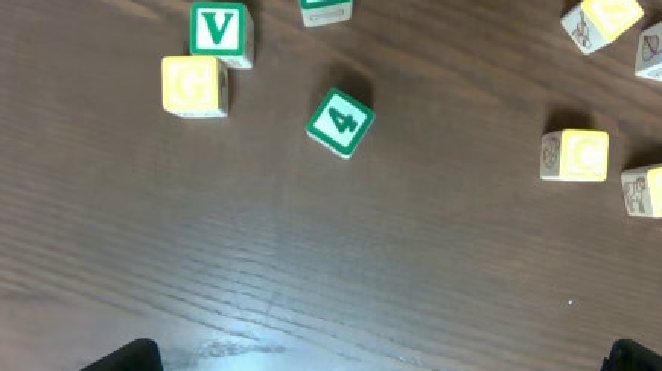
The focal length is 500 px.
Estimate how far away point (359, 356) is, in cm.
31.5
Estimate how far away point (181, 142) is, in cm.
30.4
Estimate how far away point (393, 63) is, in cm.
31.4
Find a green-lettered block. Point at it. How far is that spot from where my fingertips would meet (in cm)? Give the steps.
Where the fingertips would meet: pixel (374, 368), depth ≈ 9.5 cm
Green-lettered block: pixel (340, 123), depth ≈ 28.2 cm
Ahead = object depth - fingertip depth = 28.2 - 9.5 = 18.7 cm
Right of the fingertips ≈ -2.2 cm
Down from the fingertips ≈ -7.3 cm
Total distance = √(ahead² + right² + down²) = √(18.7² + (-2.2)² + (-7.3)²) = 20.2 cm
